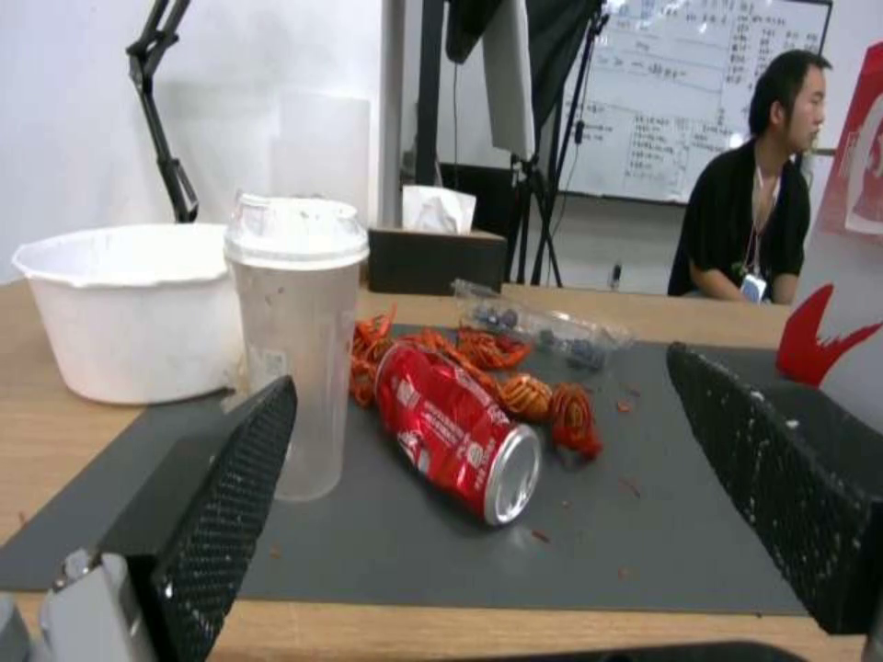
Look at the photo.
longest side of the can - 143 millimeters
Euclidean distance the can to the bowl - 270 millimeters
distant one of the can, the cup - the can
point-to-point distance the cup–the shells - 219 millimeters
